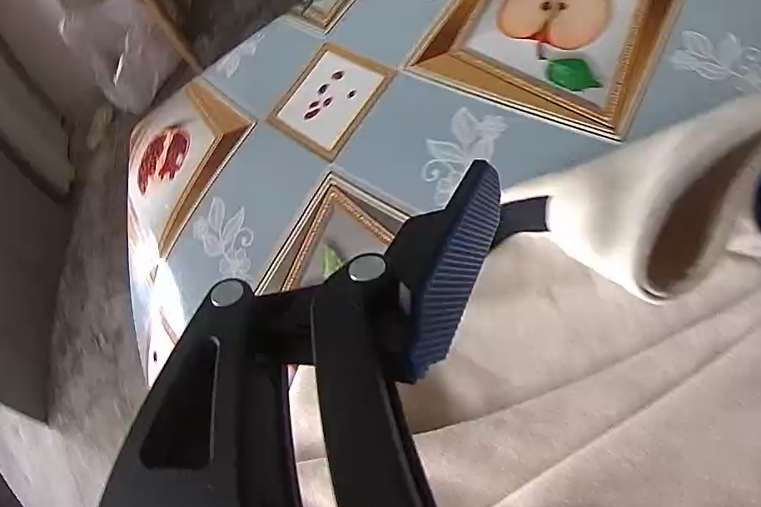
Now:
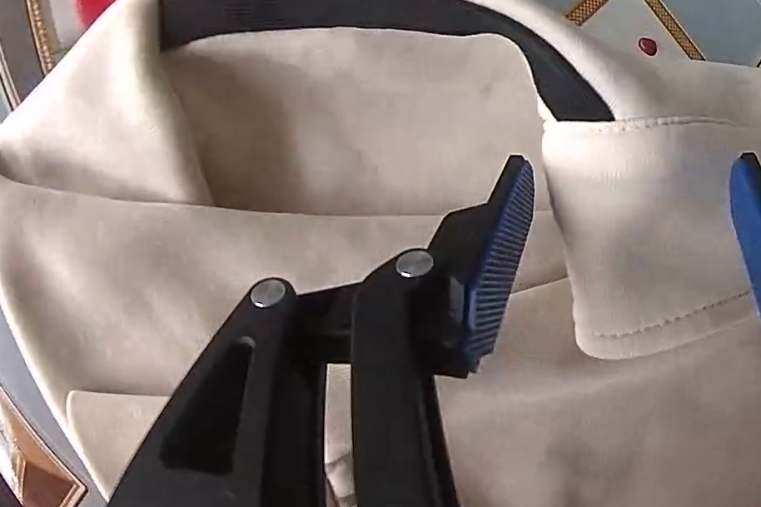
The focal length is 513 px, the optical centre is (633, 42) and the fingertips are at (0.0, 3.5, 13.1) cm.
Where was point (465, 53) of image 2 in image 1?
[519, 268]
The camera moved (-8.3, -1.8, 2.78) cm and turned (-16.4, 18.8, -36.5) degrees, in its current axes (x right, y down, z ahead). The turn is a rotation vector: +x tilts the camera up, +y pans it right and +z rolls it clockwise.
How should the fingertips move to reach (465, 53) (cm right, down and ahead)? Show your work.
Same point in image 1: (519, 268)
Lens distortion: too large to triangulate
Depth ≈ 13.6 cm
Right of the camera = (x − centre x) × depth ÷ focal length = (465 − 633) × 13.6 ÷ 513 = -4.5 cm
Down from the camera = (y − centre y) × depth ÷ focal length = (53 − 42) × 13.6 ÷ 513 = 0.3 cm
From the fingertips = (right, down, depth) − fingertips = (-4.5, 0.3, 13.6) − (0.0, 3.5, 13.1) = (-4.5, -3.2, 0.5) cm
Between the fingers? no
